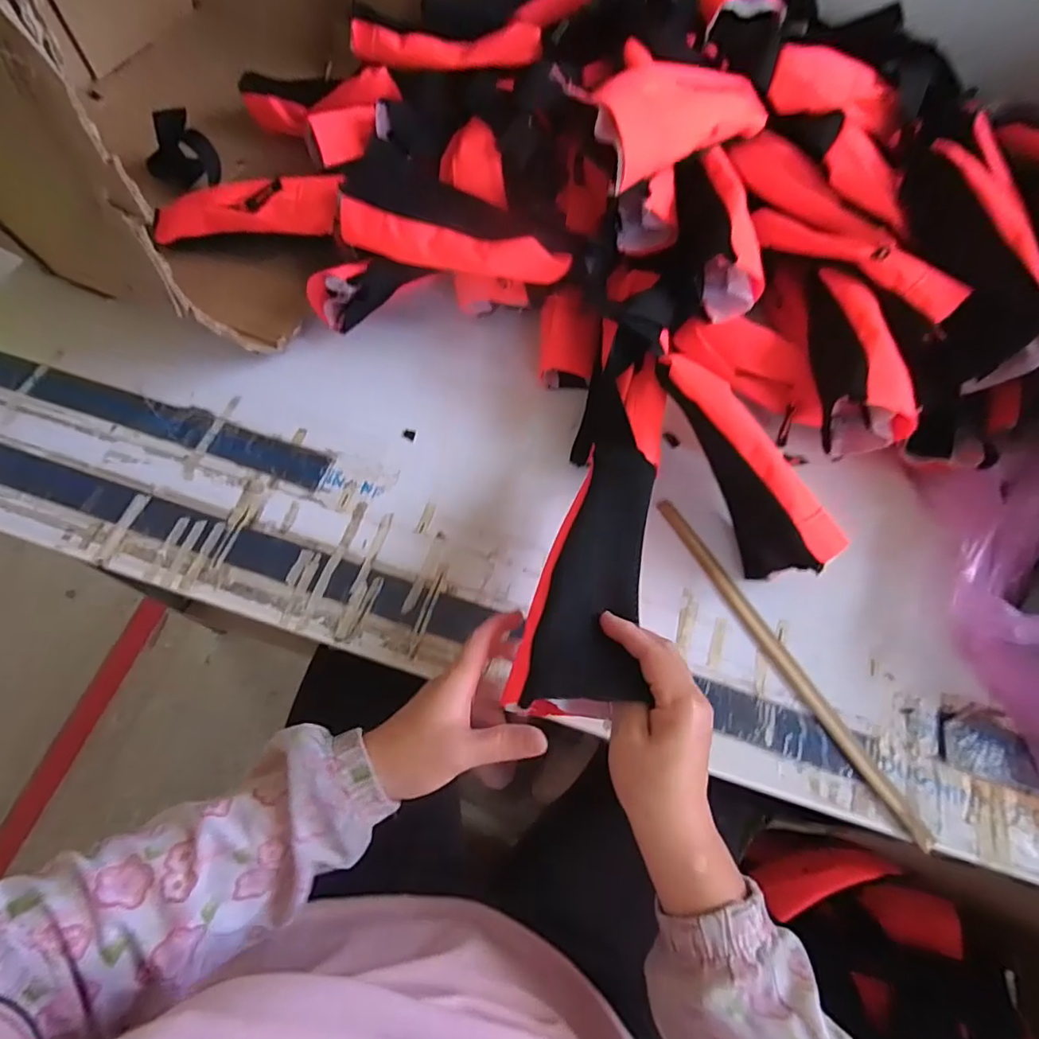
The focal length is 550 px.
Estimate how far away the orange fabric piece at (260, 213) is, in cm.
60.7
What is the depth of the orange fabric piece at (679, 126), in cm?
49.3
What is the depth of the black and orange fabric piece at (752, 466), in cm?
49.9
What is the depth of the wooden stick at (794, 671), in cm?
48.6
